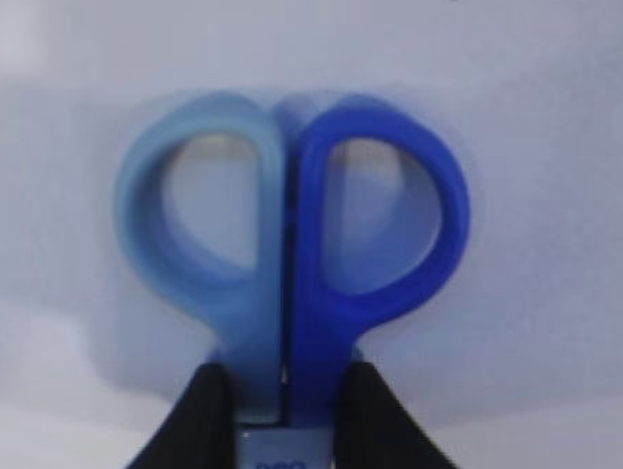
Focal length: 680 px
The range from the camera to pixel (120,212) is 10.0 cm.
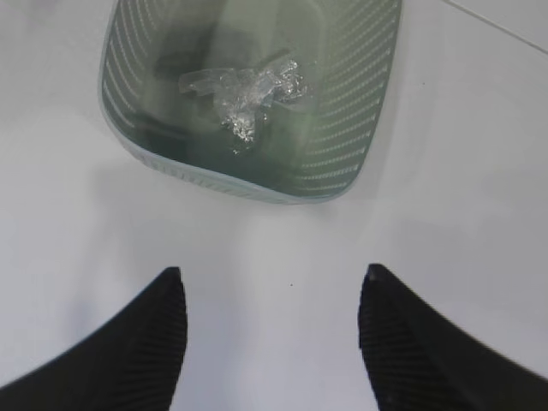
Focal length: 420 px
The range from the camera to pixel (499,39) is 40.8 cm.
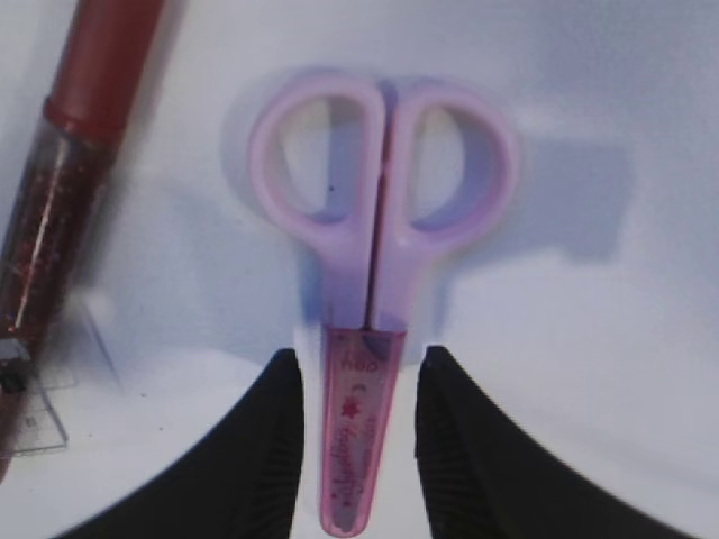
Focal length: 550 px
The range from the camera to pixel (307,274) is 12.5 cm.
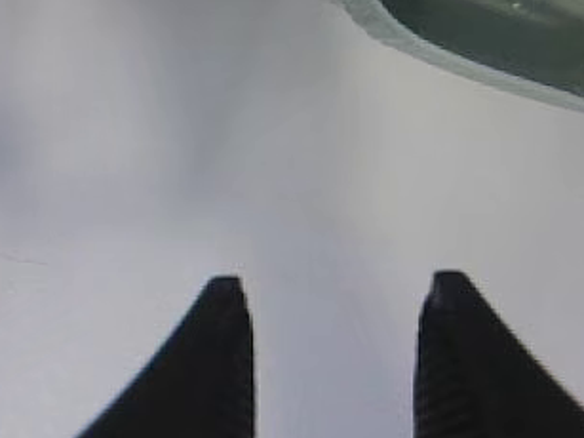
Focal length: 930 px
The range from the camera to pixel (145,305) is 34.6 cm.
